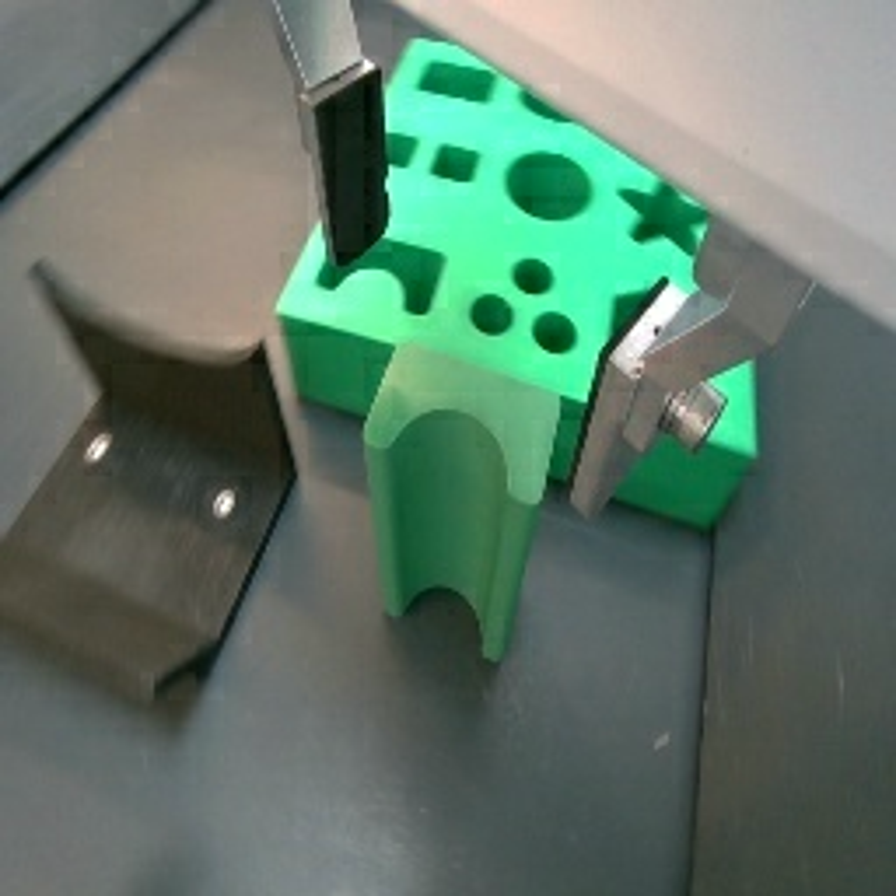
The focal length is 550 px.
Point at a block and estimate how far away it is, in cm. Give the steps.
Pixel: (460, 453)
Opposite edges: (370, 483), (534, 520)
Size in pixels = sqrt((534 - 370)^2 + (520 - 483)^2) = 168 px
True size ≈ 5.6 cm
Distance = focal length * true size / size in pixels = 550 * 5.6 / 168 = 18.3 cm
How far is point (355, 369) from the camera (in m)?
0.281
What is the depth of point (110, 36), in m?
0.459
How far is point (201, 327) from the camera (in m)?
0.336
